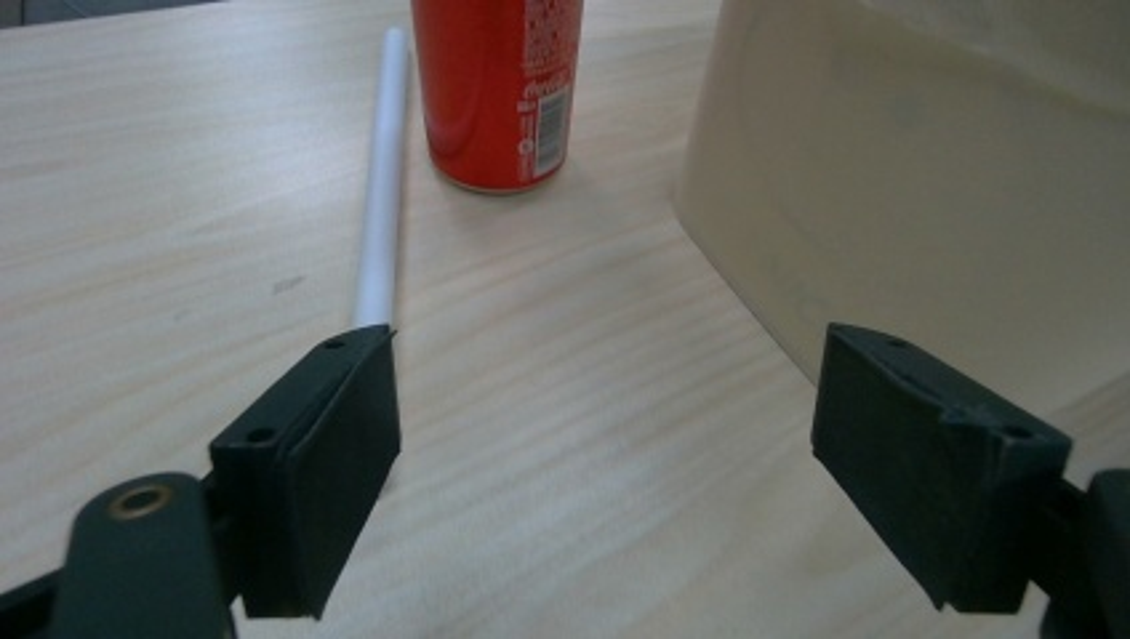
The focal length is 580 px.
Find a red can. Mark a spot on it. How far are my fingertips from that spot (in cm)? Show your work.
Where the fingertips would meet: pixel (614, 358), depth ≈ 11.4 cm
Red can: pixel (499, 86), depth ≈ 18.8 cm
Ahead = object depth − fingertip depth = 18.8 − 11.4 = 7.4 cm
Right of the fingertips ≈ -3.1 cm
Down from the fingertips ≈ -8.4 cm
Straight-line distance = √(ahead² + right² + down²) = √(7.4² + (-3.1)² + (-8.4)²) = 11.6 cm
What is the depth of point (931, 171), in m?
0.13
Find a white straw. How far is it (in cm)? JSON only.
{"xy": [379, 211], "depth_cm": 21.0}
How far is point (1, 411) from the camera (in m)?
0.16
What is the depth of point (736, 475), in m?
0.17
